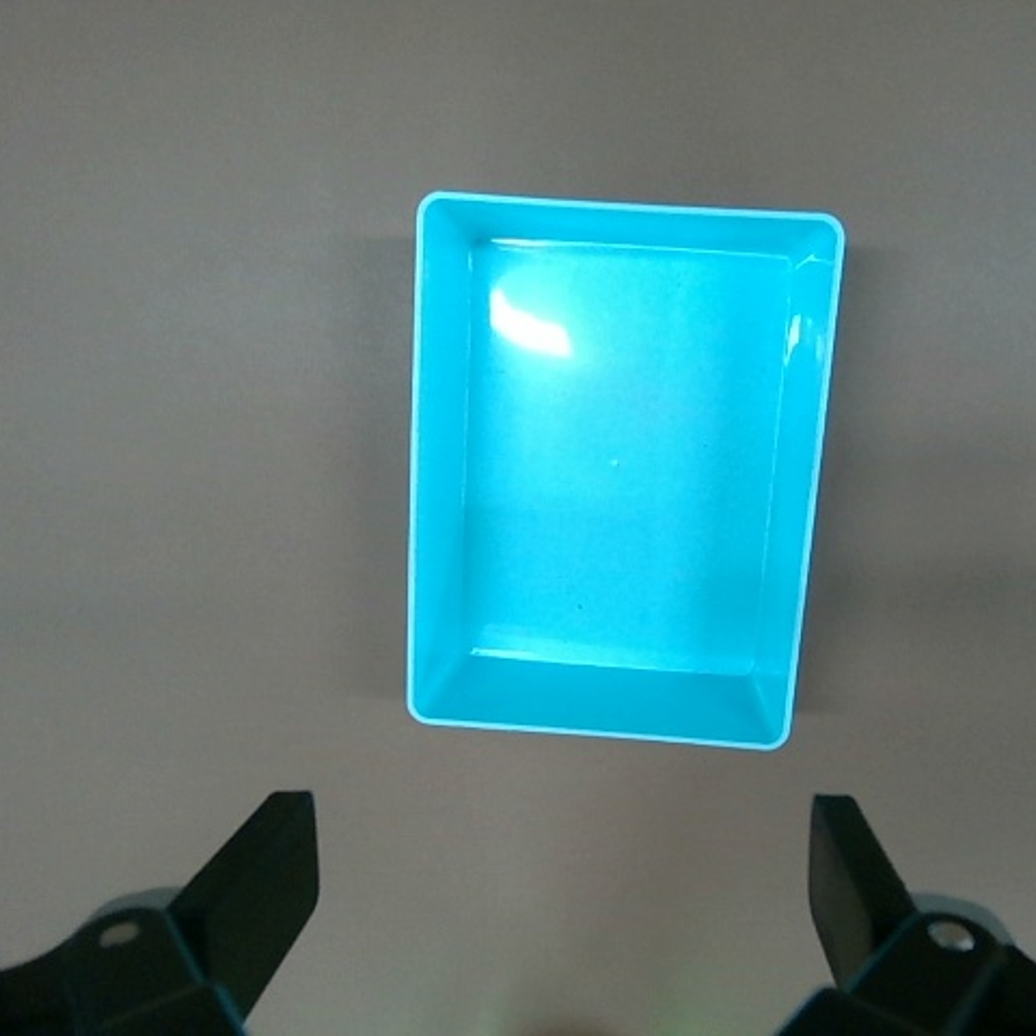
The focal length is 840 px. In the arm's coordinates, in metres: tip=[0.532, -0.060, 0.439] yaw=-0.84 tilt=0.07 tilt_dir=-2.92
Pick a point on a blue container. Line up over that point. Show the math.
Blue container: at (620, 372)
Spot straight below the gripper: (623, 520)
Offset right in the image: about 0.000 m
Offset up in the image: about 0.103 m
Image right, in the arm's axes = (cos(yaw), sin(yaw)) = (cos(-0.84), sin(-0.84)) = (0.667, -0.745)
Image up, in the arm's axes = (-sin(yaw), cos(yaw)) = (0.745, 0.667)
Move = offset right * image right + offset up * image up = 0.000 * (0.667, -0.745) + 0.103 * (0.745, 0.667) = (0.077, 0.069) m
Goal = tip + move = (0.532, -0.060) + (0.077, 0.069) = (0.609, 0.009) m
Length of the move = sqrt(0.077^2 + 0.069^2) = 0.103 m
Lined up to begin with (within 0.02 m)? 0.103 >= 0.02, so no
